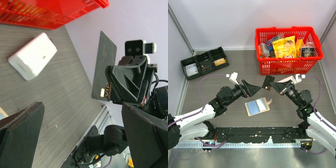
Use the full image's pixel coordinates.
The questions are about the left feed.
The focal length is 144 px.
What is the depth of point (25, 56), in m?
0.35
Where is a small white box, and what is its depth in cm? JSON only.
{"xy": [33, 55], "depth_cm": 38.0}
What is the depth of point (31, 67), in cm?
36.1
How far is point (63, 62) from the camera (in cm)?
58.2
